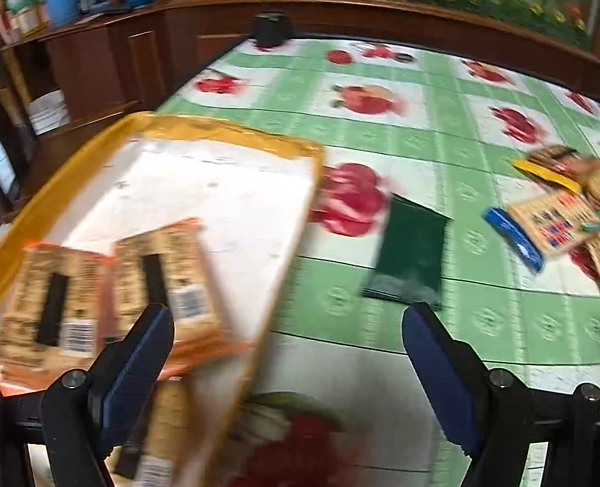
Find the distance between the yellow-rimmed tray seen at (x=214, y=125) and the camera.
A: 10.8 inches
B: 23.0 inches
A
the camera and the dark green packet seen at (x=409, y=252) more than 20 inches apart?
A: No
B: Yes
A
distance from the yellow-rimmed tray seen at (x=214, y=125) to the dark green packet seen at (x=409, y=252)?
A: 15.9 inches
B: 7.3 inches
B
